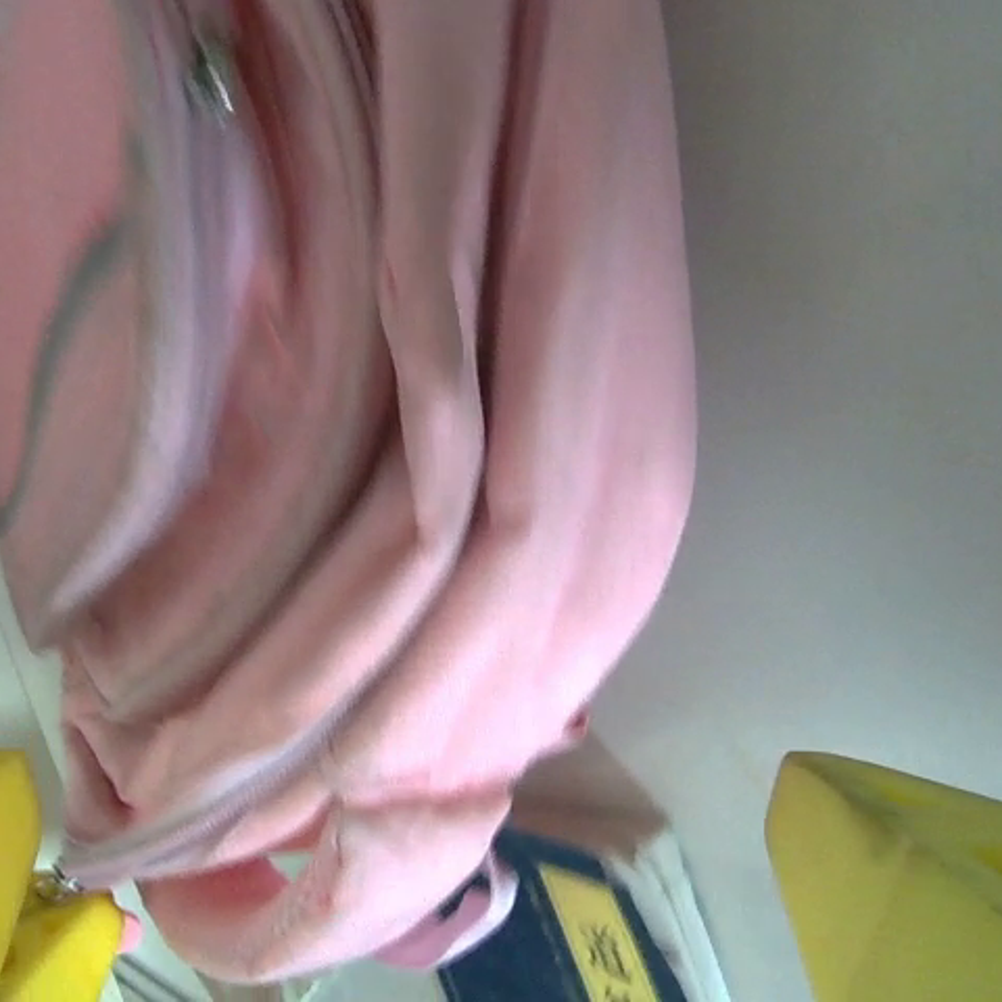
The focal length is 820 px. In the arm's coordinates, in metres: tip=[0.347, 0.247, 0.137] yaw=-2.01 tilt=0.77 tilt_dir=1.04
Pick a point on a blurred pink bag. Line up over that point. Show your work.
Blurred pink bag: pixel (355, 418)
Where the gripper would land: (806, 497)
Offset right in the picture ≈ -0.057 m
Offset up in the picture ≈ 0.022 m
Picture right, in the arm's axes = (cos(yaw), sin(yaw)) = (cos(-2.01), sin(-2.01)) = (-0.425, -0.905)
Picture up, in the arm's axes = (-sin(yaw), cos(yaw)) = (0.905, -0.425)
Move = offset right × picture right + offset up × picture up = -0.057 × (-0.425, -0.905) + 0.022 × (0.905, -0.425) = (0.044, 0.042) m
Target = tip + move = (0.347, 0.247) + (0.044, 0.042) = (0.391, 0.289) m
Distance to move = √(0.044² + 0.042²) = 0.061 m
Lined up to begin with (within 0.02 m)? 0.061 ≥ 0.02, so no
